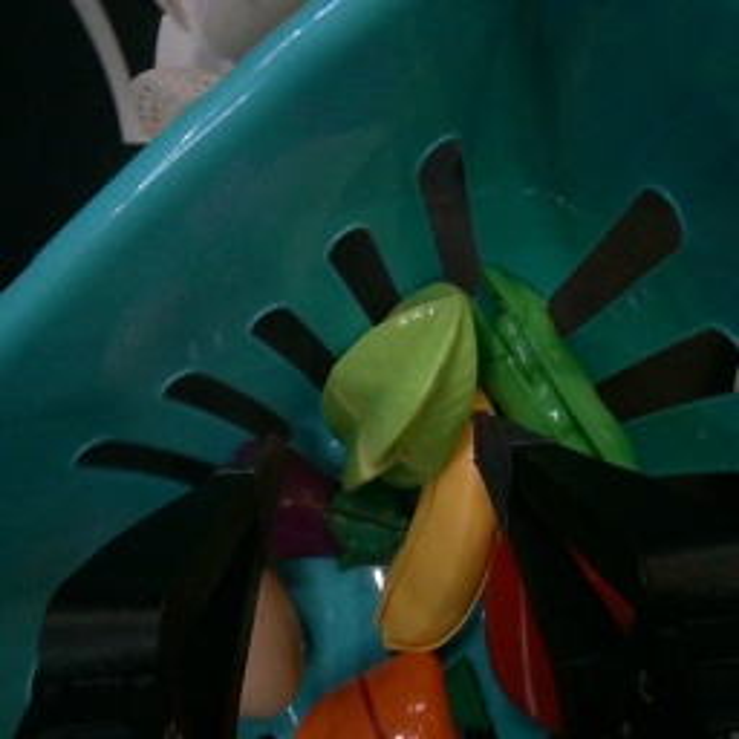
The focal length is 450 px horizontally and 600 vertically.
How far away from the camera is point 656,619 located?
0.235ft

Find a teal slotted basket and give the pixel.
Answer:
[203, 261]

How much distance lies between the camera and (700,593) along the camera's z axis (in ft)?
0.24

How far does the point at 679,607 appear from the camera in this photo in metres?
0.07

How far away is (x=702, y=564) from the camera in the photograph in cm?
7.2

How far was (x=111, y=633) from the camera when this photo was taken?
0.226 feet

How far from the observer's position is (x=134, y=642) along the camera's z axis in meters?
0.07

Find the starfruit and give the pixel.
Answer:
(402,376)
